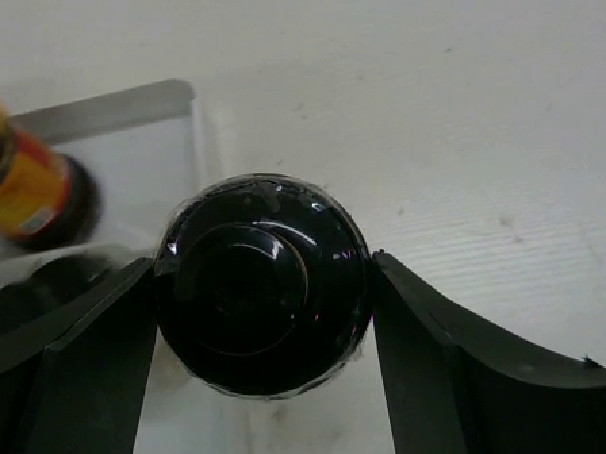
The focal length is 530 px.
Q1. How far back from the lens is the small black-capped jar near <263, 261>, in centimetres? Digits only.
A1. 12.5

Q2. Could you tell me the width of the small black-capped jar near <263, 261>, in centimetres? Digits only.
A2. 5.3

